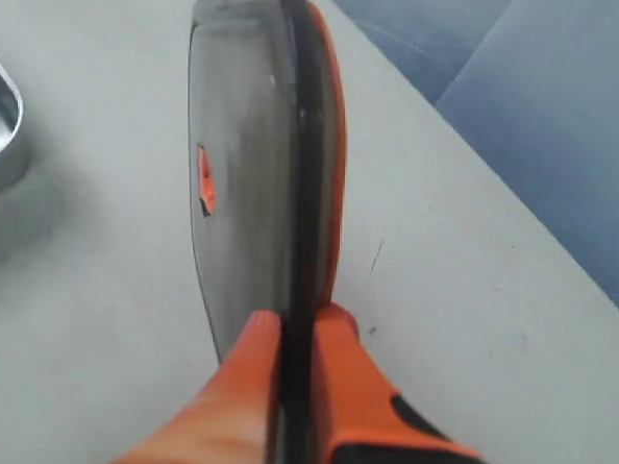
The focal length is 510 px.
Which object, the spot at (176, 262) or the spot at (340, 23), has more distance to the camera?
The spot at (340, 23)
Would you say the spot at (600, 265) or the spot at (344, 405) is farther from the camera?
The spot at (600, 265)
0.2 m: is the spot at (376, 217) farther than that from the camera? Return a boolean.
True
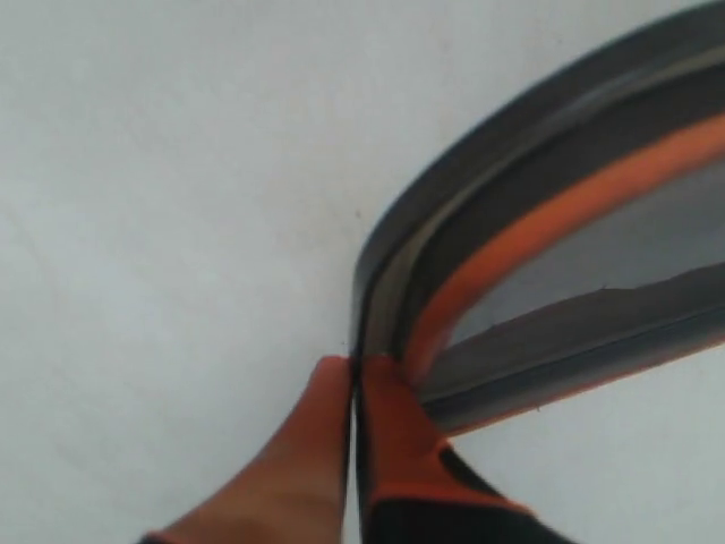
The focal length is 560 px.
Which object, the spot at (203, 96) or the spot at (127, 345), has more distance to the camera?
The spot at (127, 345)
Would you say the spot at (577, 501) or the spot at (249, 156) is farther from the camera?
The spot at (577, 501)
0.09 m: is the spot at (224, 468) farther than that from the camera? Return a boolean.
True
